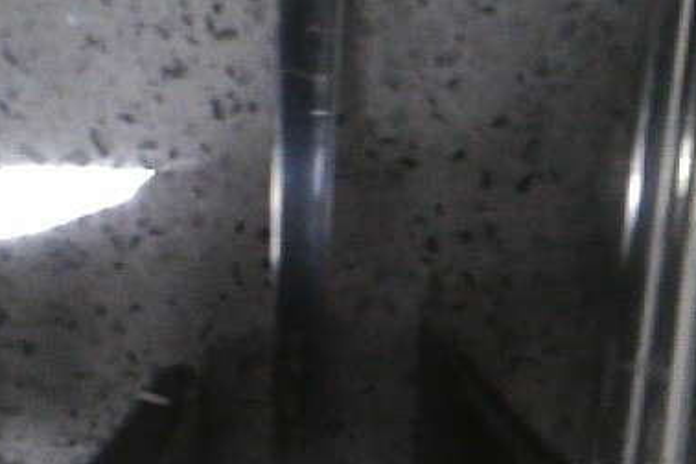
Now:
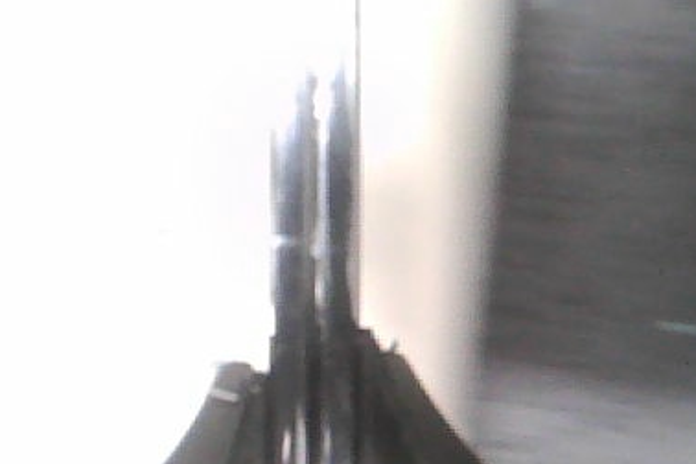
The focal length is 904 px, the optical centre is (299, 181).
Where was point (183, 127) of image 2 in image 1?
out of view
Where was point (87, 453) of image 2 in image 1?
out of view
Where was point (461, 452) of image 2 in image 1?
on the gripper
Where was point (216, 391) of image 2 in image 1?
on the gripper
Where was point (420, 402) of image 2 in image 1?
on the gripper
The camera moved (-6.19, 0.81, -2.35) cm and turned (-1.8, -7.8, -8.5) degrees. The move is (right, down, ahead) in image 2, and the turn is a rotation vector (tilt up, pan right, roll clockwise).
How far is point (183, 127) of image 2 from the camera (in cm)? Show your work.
Same point in image 1: out of view, so can't triangulate
Estimated depth ≈ 15.4 cm
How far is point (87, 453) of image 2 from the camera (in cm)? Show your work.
Same point in image 1: out of view, so can't triangulate
Estimated depth ≈ 18.0 cm
